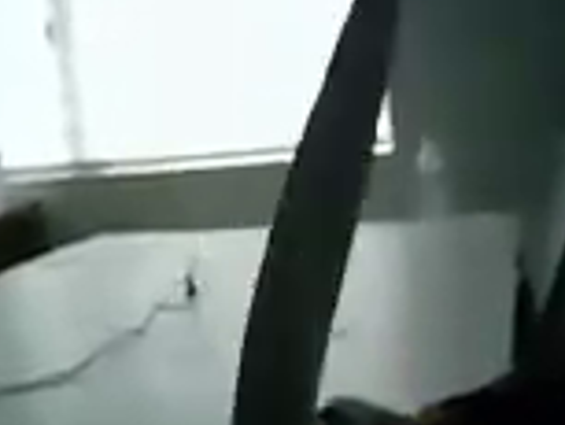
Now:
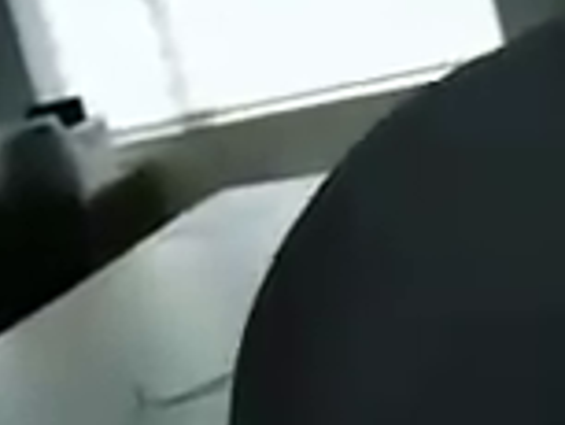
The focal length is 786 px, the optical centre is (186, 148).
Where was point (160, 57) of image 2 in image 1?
[61, 103]
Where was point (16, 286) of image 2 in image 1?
out of view
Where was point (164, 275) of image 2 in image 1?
[25, 294]
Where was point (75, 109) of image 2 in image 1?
out of view
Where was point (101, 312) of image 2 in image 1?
out of view
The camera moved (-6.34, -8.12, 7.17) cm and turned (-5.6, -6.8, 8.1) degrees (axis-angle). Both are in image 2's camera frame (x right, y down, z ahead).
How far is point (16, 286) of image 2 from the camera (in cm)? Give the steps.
Match in image 1: out of view, so can't triangulate
Depth by eye ~ 276.0 cm
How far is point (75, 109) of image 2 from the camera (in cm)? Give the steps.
Match in image 1: out of view, so can't triangulate
Depth by eye ~ 274.8 cm
